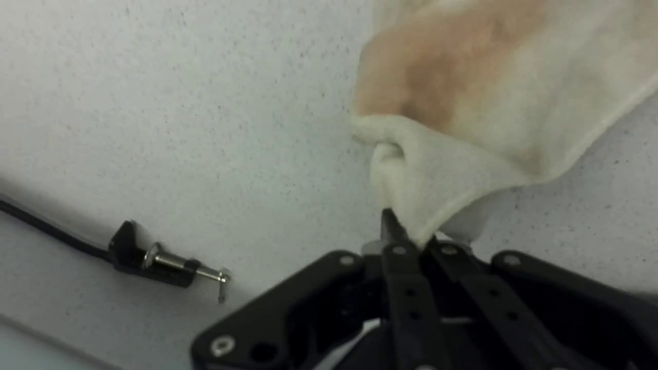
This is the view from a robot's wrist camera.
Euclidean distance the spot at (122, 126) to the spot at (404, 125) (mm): 264
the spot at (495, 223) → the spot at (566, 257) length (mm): 58
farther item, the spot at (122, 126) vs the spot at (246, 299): spot at (246, 299)
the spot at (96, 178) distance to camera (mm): 368
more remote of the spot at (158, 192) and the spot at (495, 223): spot at (158, 192)
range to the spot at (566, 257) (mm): 280
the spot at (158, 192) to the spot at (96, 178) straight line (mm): 68
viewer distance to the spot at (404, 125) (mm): 166
